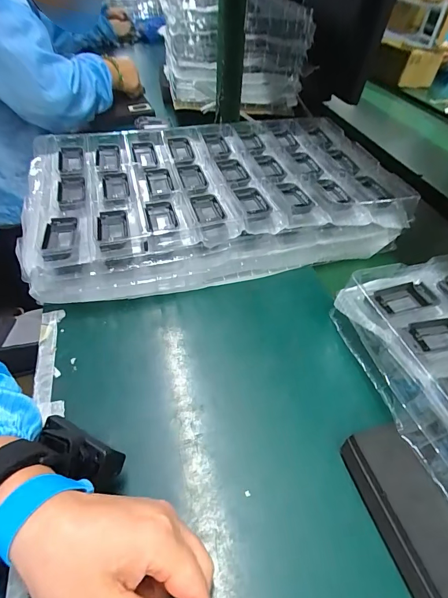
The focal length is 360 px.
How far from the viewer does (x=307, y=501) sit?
0.966 feet

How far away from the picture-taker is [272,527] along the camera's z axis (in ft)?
0.922

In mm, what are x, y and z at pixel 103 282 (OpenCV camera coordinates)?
(-139, -19, 416)

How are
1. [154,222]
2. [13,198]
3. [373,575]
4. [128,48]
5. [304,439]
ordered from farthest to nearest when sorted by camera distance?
[128,48] > [13,198] > [154,222] > [304,439] > [373,575]

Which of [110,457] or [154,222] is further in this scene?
[154,222]

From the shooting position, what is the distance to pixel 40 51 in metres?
0.547

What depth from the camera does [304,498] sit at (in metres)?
0.296

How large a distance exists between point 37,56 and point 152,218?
0.347m

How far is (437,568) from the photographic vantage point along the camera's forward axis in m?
0.237

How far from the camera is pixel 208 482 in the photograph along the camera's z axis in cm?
30.4

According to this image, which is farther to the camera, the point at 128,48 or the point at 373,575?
the point at 128,48

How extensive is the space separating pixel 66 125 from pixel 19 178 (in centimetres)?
18.5

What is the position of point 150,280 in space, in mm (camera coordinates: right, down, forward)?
(-89, -22, 435)

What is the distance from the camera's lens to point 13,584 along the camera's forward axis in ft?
0.824

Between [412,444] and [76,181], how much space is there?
47.8 centimetres

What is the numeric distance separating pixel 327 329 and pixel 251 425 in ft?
0.500

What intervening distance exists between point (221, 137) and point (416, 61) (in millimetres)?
675

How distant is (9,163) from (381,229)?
2.304ft

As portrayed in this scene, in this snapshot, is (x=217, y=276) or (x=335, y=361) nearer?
(x=335, y=361)

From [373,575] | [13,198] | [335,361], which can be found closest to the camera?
[373,575]

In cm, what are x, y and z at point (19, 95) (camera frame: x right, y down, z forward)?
(-34.5, -34.4, 61.6)

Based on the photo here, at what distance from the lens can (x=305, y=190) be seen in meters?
0.496

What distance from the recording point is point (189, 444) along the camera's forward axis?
326 millimetres
